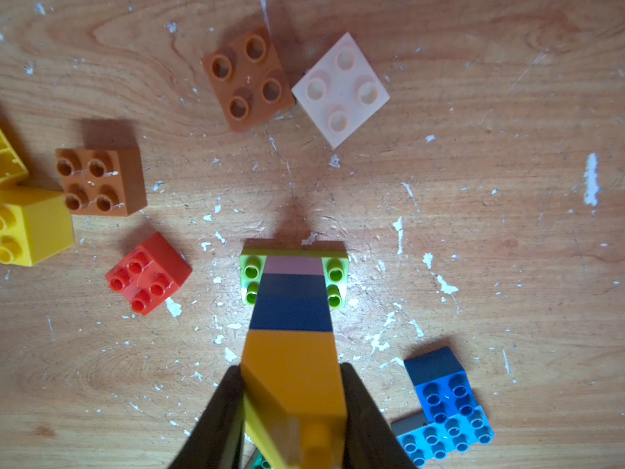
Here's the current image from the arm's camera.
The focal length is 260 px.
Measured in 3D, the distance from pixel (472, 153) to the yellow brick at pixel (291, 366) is 13.6 cm.
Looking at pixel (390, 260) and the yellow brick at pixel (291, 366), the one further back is pixel (390, 260).
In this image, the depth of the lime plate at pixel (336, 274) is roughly 15.6 cm.
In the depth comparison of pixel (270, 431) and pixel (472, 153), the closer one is pixel (270, 431).
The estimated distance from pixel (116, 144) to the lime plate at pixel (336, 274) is 14.1 cm.
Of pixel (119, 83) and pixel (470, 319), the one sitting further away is pixel (470, 319).
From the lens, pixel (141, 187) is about 14.1 cm away.
